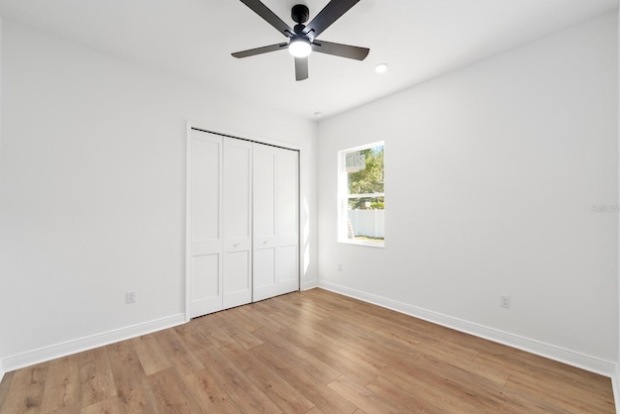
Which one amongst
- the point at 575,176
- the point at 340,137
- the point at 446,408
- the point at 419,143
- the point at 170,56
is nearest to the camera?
the point at 446,408

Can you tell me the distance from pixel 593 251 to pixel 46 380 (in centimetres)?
437

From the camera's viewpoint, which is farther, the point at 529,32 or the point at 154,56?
the point at 154,56

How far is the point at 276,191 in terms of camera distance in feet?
13.2

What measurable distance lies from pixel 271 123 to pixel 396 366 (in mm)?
3354

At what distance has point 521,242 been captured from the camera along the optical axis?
247 centimetres

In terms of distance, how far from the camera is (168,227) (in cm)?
300

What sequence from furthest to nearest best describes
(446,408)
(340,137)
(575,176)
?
1. (340,137)
2. (575,176)
3. (446,408)

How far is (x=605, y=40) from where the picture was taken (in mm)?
2082

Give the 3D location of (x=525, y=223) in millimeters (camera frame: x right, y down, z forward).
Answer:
(1984, 150, 2448)

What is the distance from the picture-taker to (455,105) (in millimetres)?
2915

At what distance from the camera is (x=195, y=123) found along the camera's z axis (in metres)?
3.20

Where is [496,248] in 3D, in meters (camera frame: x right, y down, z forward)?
(1.84, 0.40, 2.62)

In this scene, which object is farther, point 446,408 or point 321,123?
point 321,123

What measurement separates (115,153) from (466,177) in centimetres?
360

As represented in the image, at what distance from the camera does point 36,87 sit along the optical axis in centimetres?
232

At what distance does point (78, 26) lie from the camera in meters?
2.28

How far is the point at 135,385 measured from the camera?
1.97 metres

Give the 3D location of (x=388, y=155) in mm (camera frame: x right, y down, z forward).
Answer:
(1039, -685, 3523)

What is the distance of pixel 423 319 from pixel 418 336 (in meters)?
0.47

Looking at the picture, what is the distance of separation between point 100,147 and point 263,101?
6.54ft

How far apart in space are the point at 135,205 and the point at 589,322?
421 centimetres
